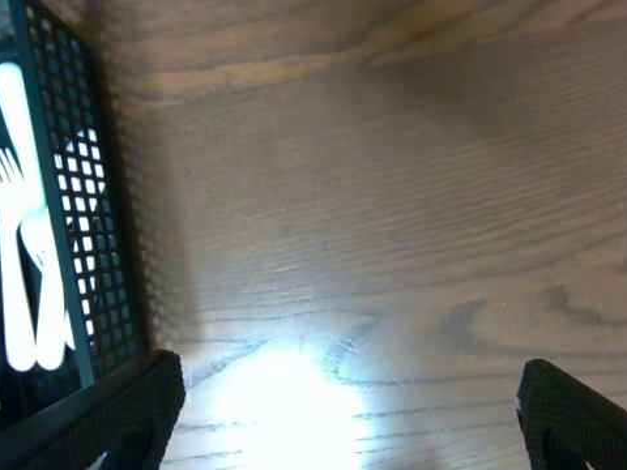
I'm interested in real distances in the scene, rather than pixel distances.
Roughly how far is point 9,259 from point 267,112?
209 mm

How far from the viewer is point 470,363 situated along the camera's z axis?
0.977 feet

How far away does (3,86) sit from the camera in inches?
12.27

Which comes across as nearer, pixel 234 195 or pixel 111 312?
pixel 111 312

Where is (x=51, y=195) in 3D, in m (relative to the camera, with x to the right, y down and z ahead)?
(-0.139, -0.021, 0.237)

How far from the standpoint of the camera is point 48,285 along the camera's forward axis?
1.021 ft

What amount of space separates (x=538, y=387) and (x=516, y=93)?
26.1cm

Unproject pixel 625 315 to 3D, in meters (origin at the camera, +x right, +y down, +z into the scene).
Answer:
(0.222, 0.057, 0.283)

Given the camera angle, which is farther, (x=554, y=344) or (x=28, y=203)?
(x=28, y=203)

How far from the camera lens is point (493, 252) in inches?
11.52

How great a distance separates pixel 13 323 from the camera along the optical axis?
31.7 cm

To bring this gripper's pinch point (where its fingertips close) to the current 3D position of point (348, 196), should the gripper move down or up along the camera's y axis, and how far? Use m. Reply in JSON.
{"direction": "up", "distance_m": 0.062}

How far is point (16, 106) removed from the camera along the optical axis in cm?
31.1

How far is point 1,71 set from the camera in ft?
1.025

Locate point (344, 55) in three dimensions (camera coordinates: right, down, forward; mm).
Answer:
(22, -128, 299)

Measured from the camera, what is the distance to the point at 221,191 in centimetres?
31.3

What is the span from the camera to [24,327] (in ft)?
1.041

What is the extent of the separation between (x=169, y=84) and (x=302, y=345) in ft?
0.699

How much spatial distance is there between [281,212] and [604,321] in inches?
9.62

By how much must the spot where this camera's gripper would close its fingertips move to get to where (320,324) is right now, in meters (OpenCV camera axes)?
(-0.002, 0.030, 0.215)

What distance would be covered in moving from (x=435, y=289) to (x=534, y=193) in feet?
0.320

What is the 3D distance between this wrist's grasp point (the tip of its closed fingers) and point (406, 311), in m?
0.216

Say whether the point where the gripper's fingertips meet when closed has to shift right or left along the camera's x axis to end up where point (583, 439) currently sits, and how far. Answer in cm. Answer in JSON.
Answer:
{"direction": "right", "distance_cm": 3.8}

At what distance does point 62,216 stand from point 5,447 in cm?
20.7
